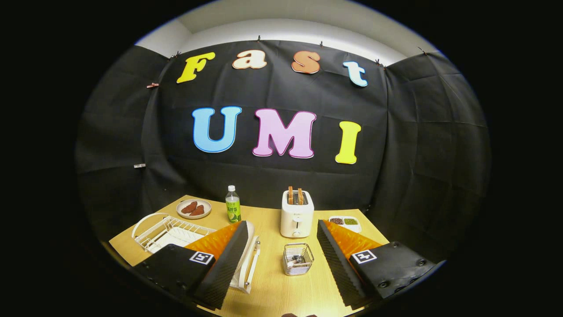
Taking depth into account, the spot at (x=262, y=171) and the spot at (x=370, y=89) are 107.9cm apart.
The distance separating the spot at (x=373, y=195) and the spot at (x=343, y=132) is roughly 62.1cm.
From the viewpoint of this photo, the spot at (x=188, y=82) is 67.0cm away.
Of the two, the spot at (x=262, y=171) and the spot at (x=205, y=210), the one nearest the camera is the spot at (x=205, y=210).
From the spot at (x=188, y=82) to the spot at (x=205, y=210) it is 95.7cm.
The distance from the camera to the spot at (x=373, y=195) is 95.8cm.
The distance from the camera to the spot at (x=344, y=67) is 79.5cm.
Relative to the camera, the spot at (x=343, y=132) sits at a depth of 83.7cm.
